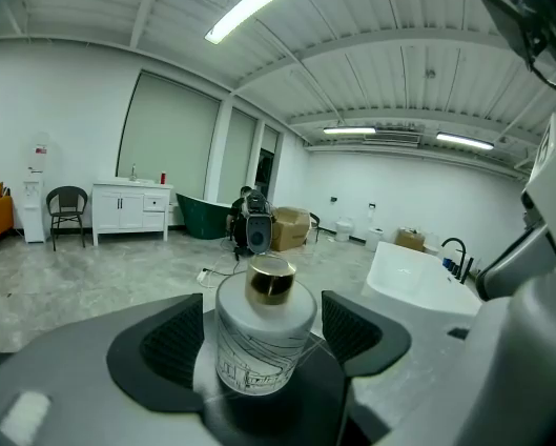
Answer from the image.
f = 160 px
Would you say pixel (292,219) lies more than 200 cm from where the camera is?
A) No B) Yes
B
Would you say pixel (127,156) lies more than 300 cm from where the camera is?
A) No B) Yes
A
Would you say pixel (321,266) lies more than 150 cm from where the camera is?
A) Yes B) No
A
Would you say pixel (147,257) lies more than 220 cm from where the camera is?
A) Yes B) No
B
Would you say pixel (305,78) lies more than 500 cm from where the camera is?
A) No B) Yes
A
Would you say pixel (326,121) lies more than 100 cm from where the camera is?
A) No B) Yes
B
